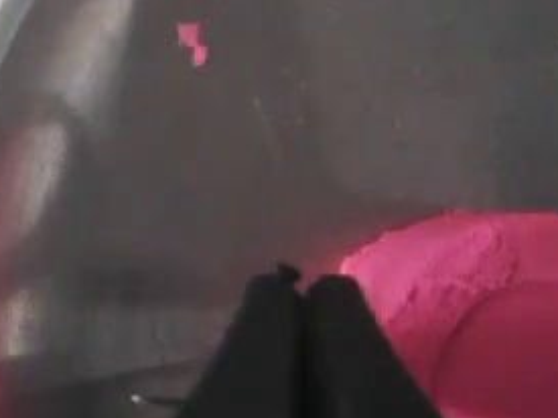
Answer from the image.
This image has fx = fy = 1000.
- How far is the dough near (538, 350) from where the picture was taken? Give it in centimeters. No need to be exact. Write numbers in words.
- Seventeen centimetres.
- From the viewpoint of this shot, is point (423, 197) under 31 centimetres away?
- Yep.
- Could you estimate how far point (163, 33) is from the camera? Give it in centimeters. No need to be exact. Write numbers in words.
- Eighteen centimetres.
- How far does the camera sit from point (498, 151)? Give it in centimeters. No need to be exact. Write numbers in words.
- Twenty centimetres.
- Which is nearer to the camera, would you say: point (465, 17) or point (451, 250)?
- Point (451, 250).
